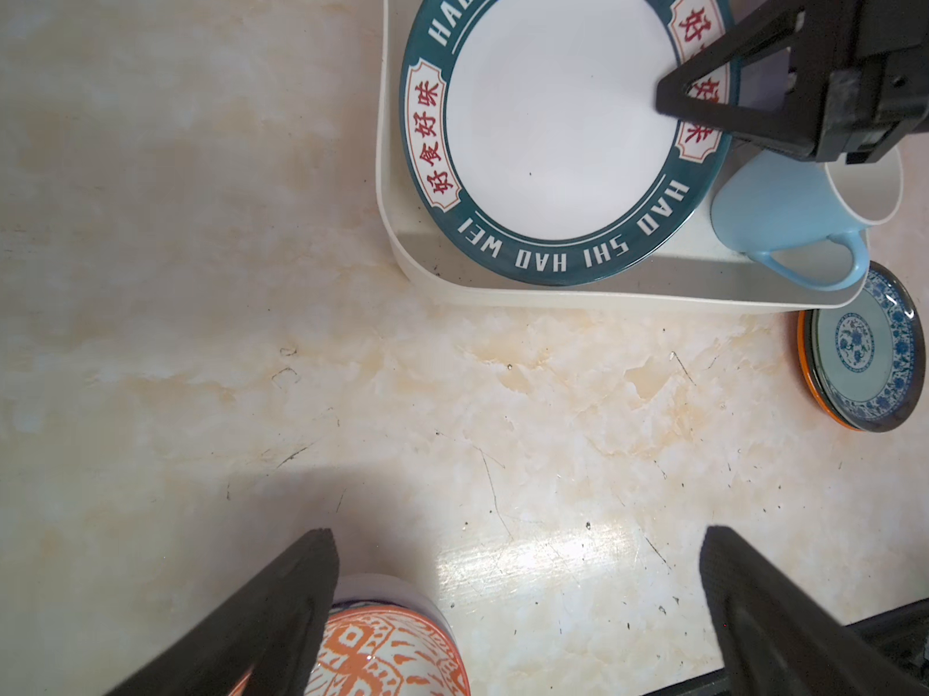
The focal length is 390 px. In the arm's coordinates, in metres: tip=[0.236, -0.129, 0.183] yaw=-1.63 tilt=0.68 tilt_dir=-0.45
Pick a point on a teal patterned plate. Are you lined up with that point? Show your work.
Teal patterned plate: at (557, 177)
Going straight down, the gripper lands at: (432, 458)
Error right in the picture ≈ 0.062 m
Error up in the picture ≈ 0.158 m
Picture right, in the arm's axes = (cos(yaw), sin(yaw)) = (cos(-1.63), sin(-1.63)) = (-0.059, -0.998)
Picture up, in the arm's axes = (-sin(yaw), cos(yaw)) = (0.998, -0.059)
Move = error right × picture right + error up × picture up = 0.062 × (-0.059, -0.998) + 0.158 × (0.998, -0.059) = (0.154, -0.071) m
New position = tip + move = (0.236, -0.129) + (0.154, -0.071) = (0.390, -0.200) m
Distance to move = √(0.154² + (-0.071)²) = 0.170 m
Lined up (within 0.02 m)? 0.170 ≥ 0.02, so no
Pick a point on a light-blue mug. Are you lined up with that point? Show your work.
Light-blue mug: at (789, 204)
Going straight down, the gripper lands at: (432, 458)
Error right in the picture ≈ 0.241 m
Error up in the picture ≈ 0.164 m
Picture right, in the arm's axes = (cos(yaw), sin(yaw)) = (cos(-1.63), sin(-1.63)) = (-0.059, -0.998)
Picture up, in the arm's axes = (-sin(yaw), cos(yaw)) = (0.998, -0.059)
Move = error right × picture right + error up × picture up = 0.241 × (-0.059, -0.998) + 0.164 × (0.998, -0.059) = (0.149, -0.250) m
New position = tip + move = (0.236, -0.129) + (0.149, -0.250) = (0.385, -0.379) m
Distance to move = √(0.149² + (-0.250)²) = 0.291 m
Lined up (within 0.02 m)? 0.291 ≥ 0.02, so no
